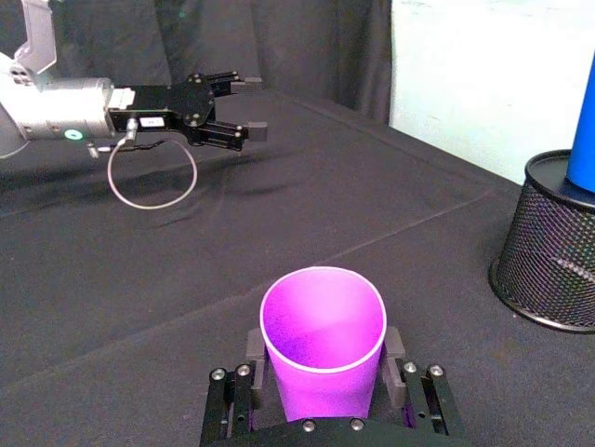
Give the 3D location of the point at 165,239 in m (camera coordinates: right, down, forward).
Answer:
(-0.131, 0.016, 0.364)

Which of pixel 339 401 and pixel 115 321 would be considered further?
pixel 115 321

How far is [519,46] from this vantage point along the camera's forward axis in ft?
2.060

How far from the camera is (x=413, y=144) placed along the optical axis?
52.4cm

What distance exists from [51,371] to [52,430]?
46 millimetres

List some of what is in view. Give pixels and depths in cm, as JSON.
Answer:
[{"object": "purple cup", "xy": [321, 326], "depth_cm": 17.8}]

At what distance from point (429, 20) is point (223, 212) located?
27.03 inches

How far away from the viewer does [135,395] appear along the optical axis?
22.7 centimetres

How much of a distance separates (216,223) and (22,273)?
0.180 m

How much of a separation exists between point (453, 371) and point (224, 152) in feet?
1.371

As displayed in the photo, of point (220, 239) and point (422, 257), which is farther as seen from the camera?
point (220, 239)

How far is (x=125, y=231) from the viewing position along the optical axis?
0.380 metres

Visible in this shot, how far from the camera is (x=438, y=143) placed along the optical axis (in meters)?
0.869

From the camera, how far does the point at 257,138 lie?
0.357 meters

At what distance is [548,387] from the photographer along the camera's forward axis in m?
0.217

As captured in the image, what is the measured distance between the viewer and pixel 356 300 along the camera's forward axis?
0.166 m

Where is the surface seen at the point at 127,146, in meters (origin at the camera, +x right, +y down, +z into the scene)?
(-0.161, -0.074, 0.348)

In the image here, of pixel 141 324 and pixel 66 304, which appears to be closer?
pixel 141 324
